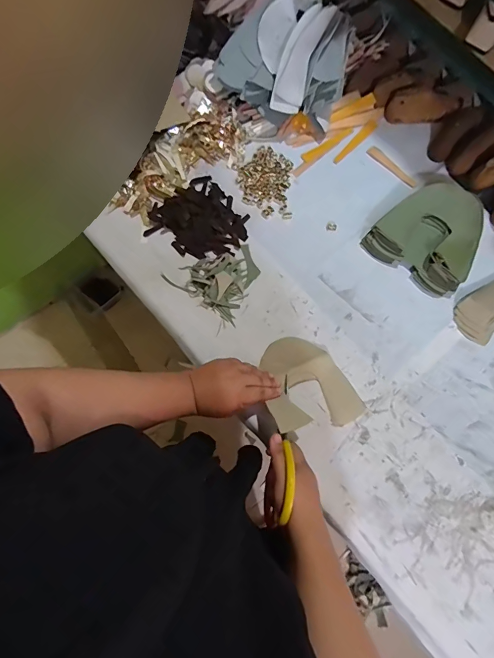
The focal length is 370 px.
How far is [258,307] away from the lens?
2.079 ft

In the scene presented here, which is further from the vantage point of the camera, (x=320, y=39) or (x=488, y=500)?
(x=320, y=39)

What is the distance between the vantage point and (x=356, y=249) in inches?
25.92

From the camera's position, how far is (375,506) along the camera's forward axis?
1.794 feet

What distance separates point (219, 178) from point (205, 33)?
29.1cm

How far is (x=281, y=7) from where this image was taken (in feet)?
2.106

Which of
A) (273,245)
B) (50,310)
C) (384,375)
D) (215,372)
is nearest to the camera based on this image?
(215,372)

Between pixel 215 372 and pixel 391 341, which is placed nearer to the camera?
pixel 215 372

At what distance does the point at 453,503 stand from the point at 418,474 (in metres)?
0.062

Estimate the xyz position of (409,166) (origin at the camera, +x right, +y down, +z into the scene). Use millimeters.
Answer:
(308, -306, 707)

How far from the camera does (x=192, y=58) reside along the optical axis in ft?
2.406

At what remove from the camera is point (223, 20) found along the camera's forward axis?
684mm

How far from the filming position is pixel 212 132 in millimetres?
716

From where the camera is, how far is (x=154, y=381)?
0.474 metres

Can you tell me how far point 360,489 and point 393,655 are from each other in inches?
39.28

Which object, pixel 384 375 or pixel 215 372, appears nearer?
pixel 215 372

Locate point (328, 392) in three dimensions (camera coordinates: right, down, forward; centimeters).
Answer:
(13.0, 10.1, 59.1)

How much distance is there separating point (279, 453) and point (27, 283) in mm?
1230

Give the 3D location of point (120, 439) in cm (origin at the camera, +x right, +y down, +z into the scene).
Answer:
(-11.7, 10.2, 33.8)

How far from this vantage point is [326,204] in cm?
68.5

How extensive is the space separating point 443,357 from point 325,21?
60.4cm

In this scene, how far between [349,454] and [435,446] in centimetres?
13.5

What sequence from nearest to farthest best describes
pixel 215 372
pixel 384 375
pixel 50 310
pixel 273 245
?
1. pixel 215 372
2. pixel 384 375
3. pixel 273 245
4. pixel 50 310
